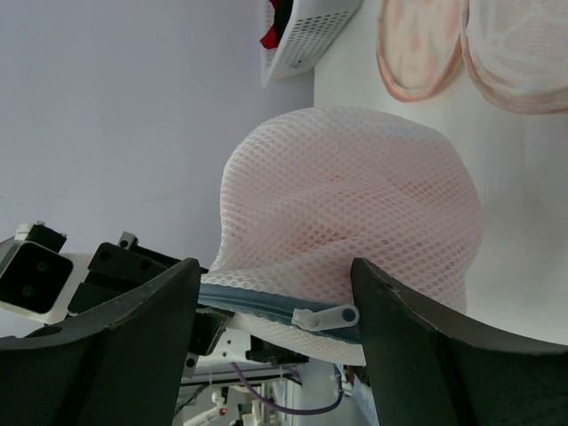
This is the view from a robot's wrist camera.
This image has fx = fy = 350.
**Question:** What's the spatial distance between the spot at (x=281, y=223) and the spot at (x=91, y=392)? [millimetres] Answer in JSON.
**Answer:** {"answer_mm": 106}

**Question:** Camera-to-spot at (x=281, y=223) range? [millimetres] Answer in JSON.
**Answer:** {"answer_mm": 159}

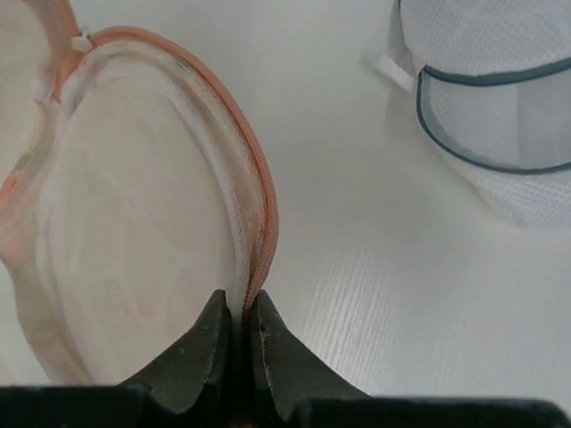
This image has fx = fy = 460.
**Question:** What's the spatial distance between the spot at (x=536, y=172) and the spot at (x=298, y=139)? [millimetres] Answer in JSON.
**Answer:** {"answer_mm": 159}

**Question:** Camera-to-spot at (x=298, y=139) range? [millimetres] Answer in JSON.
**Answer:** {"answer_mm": 352}

